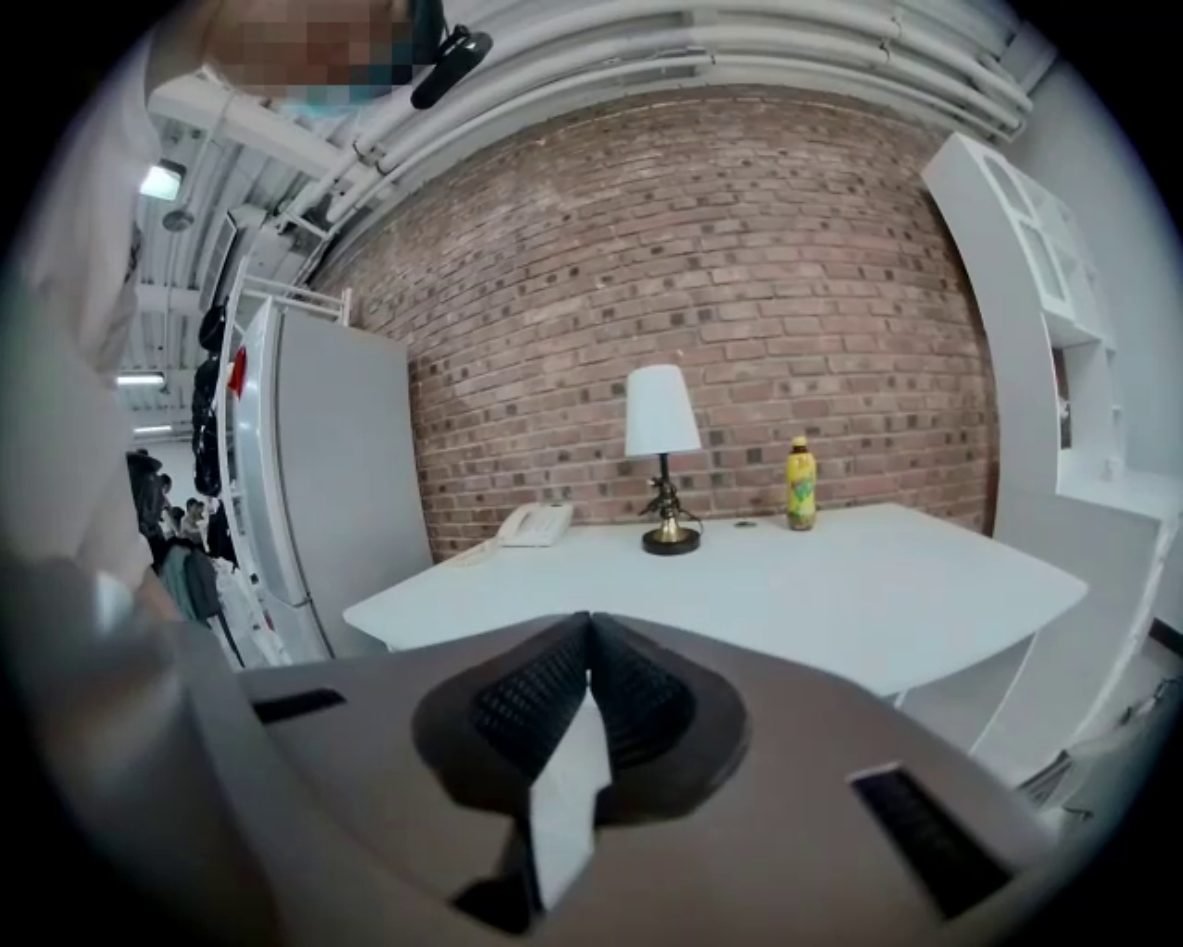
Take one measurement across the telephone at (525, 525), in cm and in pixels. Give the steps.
True size ≈ 18.5 cm
Opposite edges: (501, 525), (568, 525)
Size in pixels = 568 - 501 = 67 px
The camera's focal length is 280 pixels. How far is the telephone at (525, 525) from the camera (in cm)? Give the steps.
Distance from the camera = focal length * true size / size in pixels = 280 * 18.5 / 67 = 77.3 cm
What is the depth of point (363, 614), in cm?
38.3
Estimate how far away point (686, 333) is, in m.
0.727
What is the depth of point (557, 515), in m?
0.802
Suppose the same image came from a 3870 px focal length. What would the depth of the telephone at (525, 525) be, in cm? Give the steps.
Distance from the camera = focal length * true size / size in pixels = 3870 * 18.5 / 67 = 1068.6 cm
